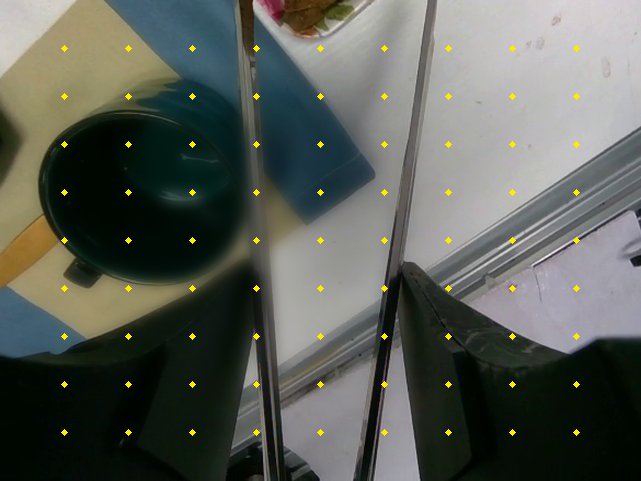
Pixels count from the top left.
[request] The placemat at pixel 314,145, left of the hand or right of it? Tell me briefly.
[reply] The answer is left.
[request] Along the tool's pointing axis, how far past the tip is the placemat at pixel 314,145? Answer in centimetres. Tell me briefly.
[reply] Looks like 13.1 centimeters.
